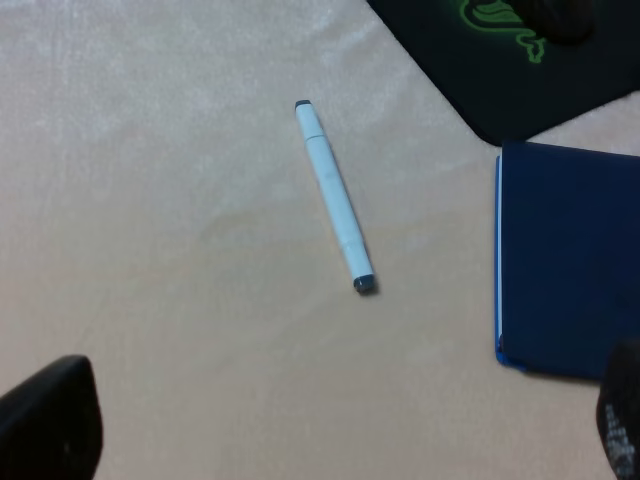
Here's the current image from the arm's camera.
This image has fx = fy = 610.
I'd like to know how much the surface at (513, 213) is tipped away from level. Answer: roughly 3°
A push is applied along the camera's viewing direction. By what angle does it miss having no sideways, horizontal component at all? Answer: roughly 30°
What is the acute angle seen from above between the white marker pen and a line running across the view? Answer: roughly 74°
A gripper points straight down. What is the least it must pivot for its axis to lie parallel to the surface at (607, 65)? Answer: roughly 90°
